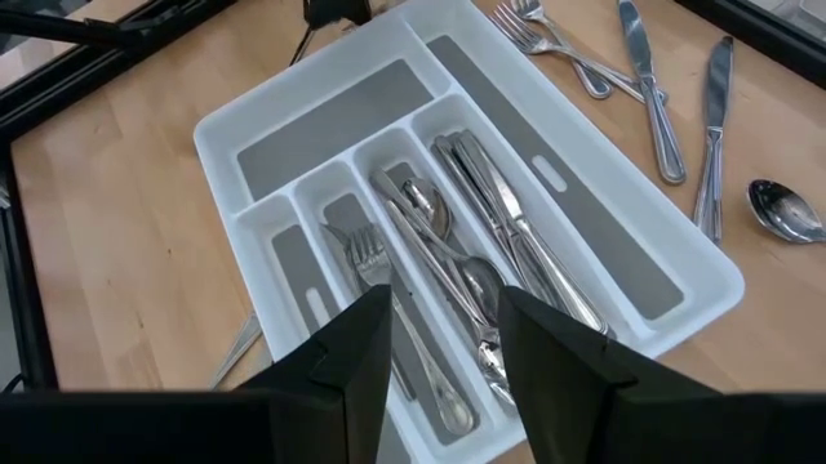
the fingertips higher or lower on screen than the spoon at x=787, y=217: lower
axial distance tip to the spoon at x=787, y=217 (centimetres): 20
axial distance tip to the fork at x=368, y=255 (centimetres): 25
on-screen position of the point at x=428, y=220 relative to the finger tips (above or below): above
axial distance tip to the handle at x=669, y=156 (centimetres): 26
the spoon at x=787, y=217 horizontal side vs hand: right
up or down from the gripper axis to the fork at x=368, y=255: down
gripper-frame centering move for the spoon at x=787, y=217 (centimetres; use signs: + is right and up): [27, -4]
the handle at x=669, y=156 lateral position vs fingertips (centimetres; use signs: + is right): 21
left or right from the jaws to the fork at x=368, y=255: left
